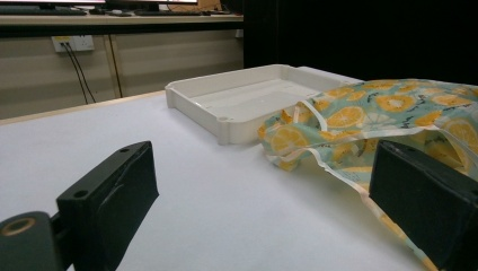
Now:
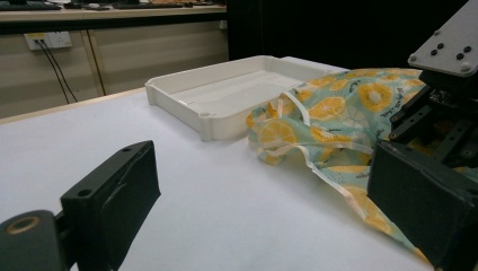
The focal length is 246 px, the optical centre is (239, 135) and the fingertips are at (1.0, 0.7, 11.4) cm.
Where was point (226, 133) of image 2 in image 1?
[242, 138]
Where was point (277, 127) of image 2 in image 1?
[287, 133]
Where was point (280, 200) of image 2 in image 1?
[293, 205]
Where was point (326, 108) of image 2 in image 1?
[344, 119]
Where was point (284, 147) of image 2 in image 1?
[296, 151]
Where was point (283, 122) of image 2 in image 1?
[293, 128]
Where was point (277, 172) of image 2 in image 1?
[292, 177]
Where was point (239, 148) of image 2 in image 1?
[255, 153]
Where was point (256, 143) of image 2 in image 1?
[270, 151]
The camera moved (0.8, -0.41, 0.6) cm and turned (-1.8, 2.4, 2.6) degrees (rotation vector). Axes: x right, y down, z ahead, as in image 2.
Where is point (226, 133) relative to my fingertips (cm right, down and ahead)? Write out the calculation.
In image 1: (242, 138)
Lens distortion: small
With the camera's turn undone = (242, 138) rotated by (1.8, -2.4, -2.6) degrees = (232, 130)
Parallax in x = 232 - 226 = 6 px, too small to triangulate
Estimated depth ≈ 33.4 cm
Right of the camera = (x - centre x) × depth / focal length = (226 - 239) × 33.4 / 246 = -1.8 cm
Down from the camera = (y - centre y) × depth / focal length = (133 - 135) × 33.4 / 246 = -0.3 cm
Offset = (right, down, depth) - fingertips = (-1.8, -0.3, 33.4) - (1.0, 0.7, 11.4) = (-2.8, -1.0, 22.0) cm
Between the fingers? no
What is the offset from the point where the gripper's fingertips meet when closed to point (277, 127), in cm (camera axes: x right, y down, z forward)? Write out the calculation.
In image 1: (287, 133)
Lens distortion: small
With the camera's turn undone = (287, 133) rotated by (1.8, -2.4, -2.6) degrees = (276, 123)
Parallax in y = 123 - 127 = -4 px, too small to triangulate
Estimated depth ≈ 28.5 cm
Right of the camera = (x - centre x) × depth / focal length = (277 - 239) × 28.5 / 246 = 4.4 cm
Down from the camera = (y - centre y) × depth / focal length = (127 - 135) × 28.5 / 246 = -0.9 cm
Offset = (right, down, depth) - fingertips = (4.4, -0.9, 28.5) - (1.0, 0.7, 11.4) = (3.4, -1.6, 17.1) cm
Between the fingers? no
